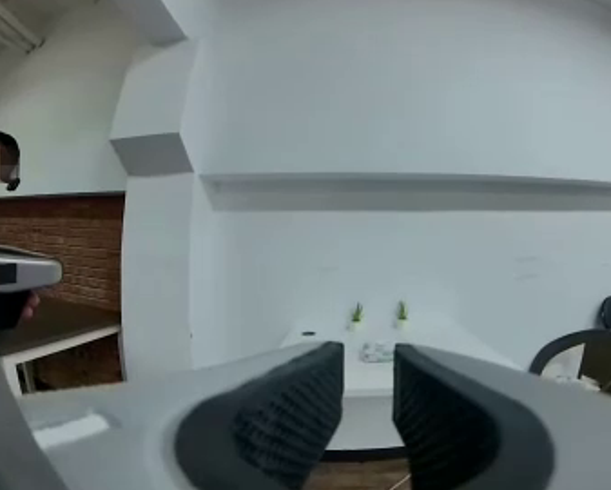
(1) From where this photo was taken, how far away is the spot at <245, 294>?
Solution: 141cm.
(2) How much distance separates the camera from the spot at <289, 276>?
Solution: 138cm.
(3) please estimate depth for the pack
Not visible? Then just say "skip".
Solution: 93cm.
